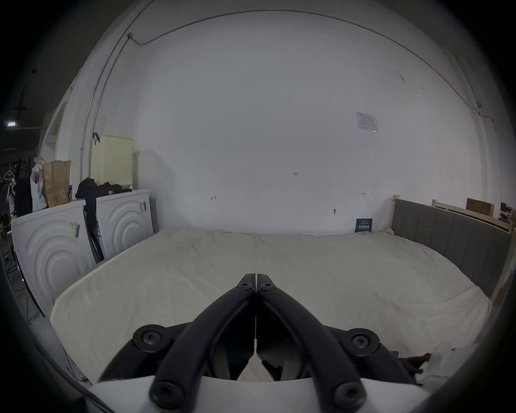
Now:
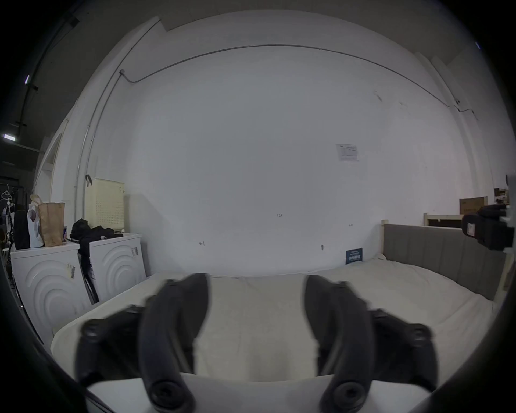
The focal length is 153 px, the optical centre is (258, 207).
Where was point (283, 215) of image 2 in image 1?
[299, 174]
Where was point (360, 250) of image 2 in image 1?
[370, 220]
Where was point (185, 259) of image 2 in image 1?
[194, 214]
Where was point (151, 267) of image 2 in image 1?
[159, 223]
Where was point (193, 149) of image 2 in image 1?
[209, 103]
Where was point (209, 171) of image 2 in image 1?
[225, 125]
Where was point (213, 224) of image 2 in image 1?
[227, 178]
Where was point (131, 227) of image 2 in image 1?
[140, 183]
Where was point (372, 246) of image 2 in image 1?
[381, 219]
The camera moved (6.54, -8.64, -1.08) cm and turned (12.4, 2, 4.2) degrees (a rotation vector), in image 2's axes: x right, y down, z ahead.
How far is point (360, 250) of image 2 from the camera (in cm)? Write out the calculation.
In image 1: (370, 220)
Lens distortion: too large to triangulate
Estimated depth ~ 112.3 cm
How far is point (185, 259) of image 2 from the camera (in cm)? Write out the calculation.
In image 1: (194, 214)
Lens distortion: too large to triangulate
Estimated depth ~ 119.1 cm
